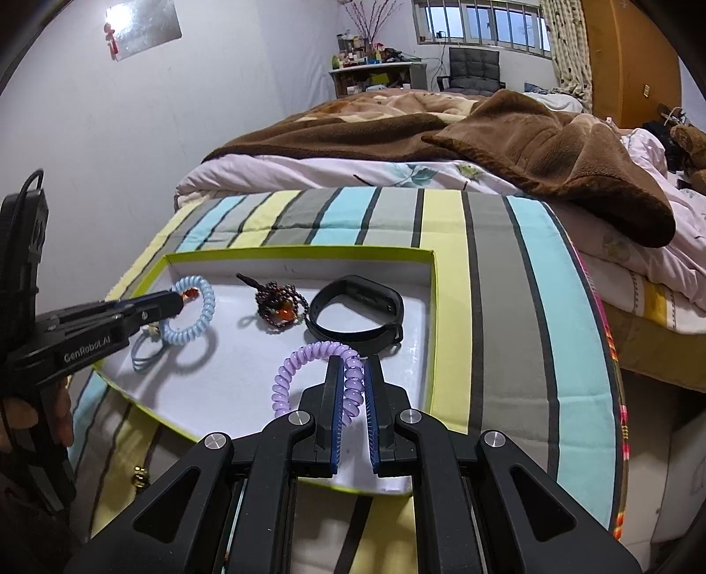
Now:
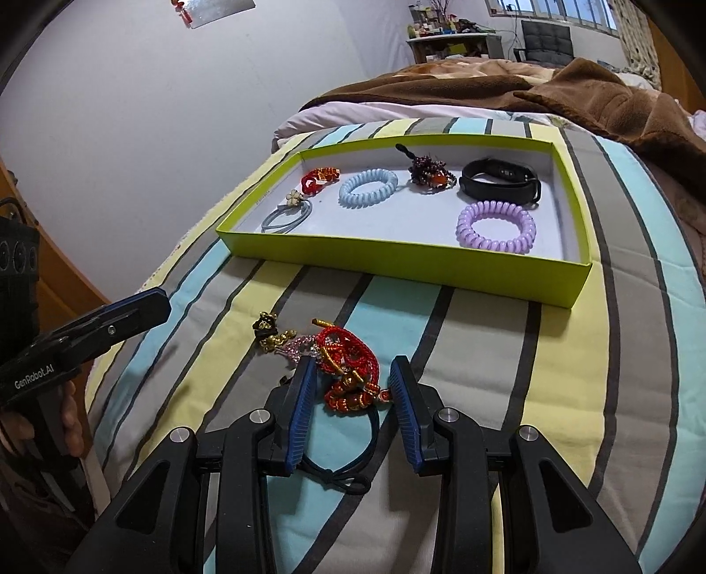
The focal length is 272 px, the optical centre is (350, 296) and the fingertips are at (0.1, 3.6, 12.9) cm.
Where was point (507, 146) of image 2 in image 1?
[377, 258]
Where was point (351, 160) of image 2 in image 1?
[212, 269]
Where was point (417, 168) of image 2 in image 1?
[261, 302]
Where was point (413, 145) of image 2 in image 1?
[267, 259]
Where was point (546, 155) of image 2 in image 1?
[425, 265]
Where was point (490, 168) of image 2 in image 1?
[349, 289]
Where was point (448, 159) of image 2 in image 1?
[306, 273]
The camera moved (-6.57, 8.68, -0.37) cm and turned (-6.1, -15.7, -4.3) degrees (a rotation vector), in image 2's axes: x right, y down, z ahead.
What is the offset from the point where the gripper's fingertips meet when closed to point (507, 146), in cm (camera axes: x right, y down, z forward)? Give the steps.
In image 1: (377, 258)
Lens distortion: too large to triangulate
Depth ~ 18.1 cm
Right of the camera ~ 13.6 cm
Down from the camera ~ -13.0 cm
From the fingertips = (right, down, depth) - fingertips = (13.6, -13.0, 18.1) - (0.1, 3.6, 12.9) = (13.5, -16.6, 5.2) cm
Is that point where the fingertips would close? no
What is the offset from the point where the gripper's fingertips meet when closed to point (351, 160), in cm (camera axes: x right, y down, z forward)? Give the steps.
In image 1: (212, 269)
Lens distortion: too large to triangulate
Depth ~ 27.1 cm
Right of the camera ~ 0.0 cm
Down from the camera ~ -14.8 cm
From the fingertips = (right, down, depth) - fingertips = (0.0, -14.8, 27.1) - (0.1, 3.6, 12.9) = (-0.1, -18.4, 14.2) cm
Is that point where the fingertips would close? no
